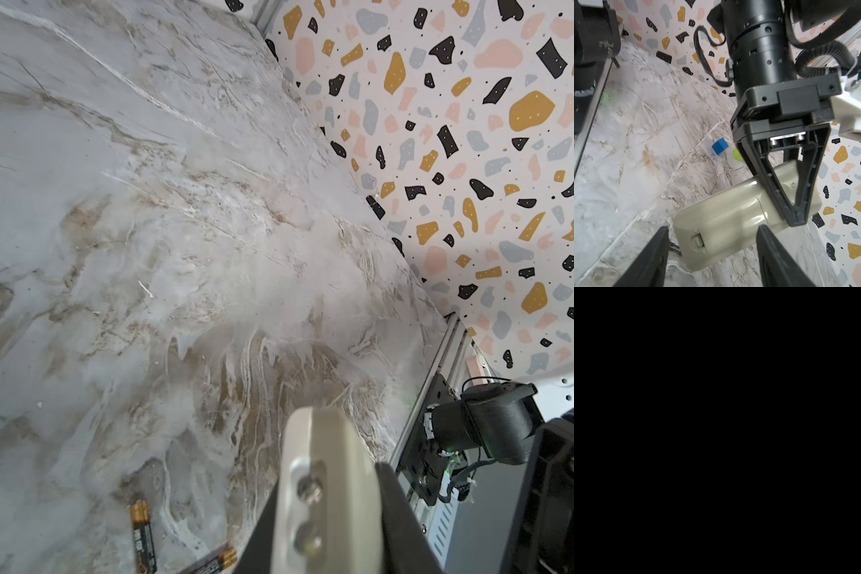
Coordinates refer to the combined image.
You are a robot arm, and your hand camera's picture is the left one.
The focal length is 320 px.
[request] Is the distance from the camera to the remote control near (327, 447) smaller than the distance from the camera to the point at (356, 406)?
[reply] yes
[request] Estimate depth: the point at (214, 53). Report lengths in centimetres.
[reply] 55.3 centimetres
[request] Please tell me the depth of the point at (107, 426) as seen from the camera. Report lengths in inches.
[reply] 9.9 inches
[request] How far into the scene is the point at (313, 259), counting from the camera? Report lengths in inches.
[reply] 18.5 inches
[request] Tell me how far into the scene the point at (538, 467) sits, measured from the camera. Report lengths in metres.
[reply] 0.122 metres
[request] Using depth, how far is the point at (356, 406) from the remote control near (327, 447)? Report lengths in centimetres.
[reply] 35.4 centimetres
